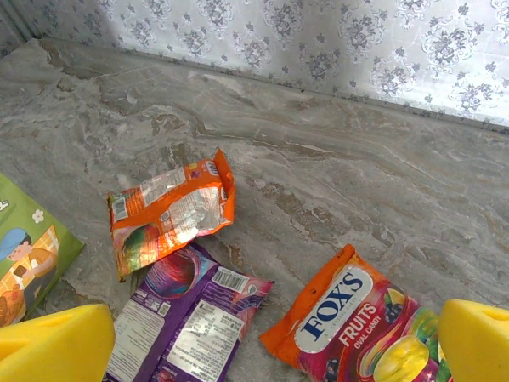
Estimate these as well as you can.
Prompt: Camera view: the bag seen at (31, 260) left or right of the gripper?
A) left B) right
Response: A

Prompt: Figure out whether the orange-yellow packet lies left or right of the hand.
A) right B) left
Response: A

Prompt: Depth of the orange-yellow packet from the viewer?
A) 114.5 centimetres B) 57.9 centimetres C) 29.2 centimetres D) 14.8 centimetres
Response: C

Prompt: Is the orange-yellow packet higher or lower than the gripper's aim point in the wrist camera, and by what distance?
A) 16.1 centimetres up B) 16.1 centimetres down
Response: B

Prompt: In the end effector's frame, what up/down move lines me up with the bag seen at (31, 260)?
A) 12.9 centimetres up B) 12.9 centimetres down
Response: B

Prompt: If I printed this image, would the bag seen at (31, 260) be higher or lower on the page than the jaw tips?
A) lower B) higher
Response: B

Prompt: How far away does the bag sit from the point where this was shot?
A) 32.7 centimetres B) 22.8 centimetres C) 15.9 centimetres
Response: A

